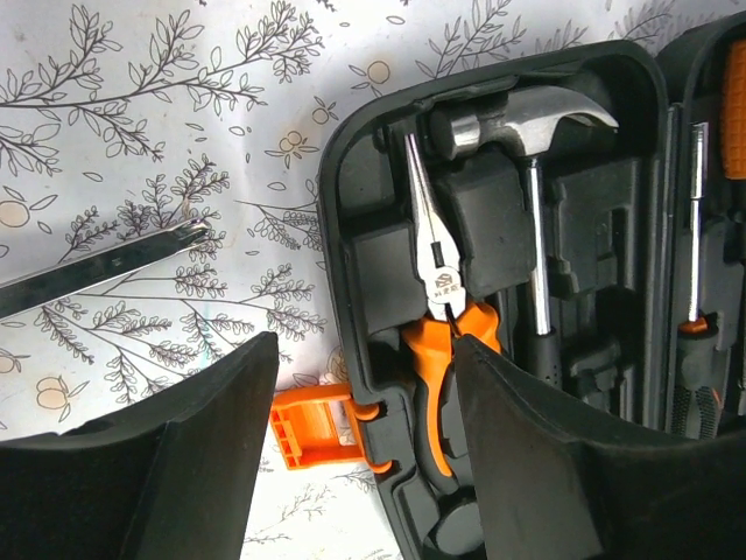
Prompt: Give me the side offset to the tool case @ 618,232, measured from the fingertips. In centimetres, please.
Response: right by 11.1 centimetres

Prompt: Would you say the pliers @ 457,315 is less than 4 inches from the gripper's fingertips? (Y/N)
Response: Y

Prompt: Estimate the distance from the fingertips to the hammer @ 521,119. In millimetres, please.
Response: around 99 millimetres

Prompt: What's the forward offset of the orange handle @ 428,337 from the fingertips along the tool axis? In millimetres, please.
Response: around 19 millimetres

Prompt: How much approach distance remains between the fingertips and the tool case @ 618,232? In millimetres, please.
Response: around 64 millimetres

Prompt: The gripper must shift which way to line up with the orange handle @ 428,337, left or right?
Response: right

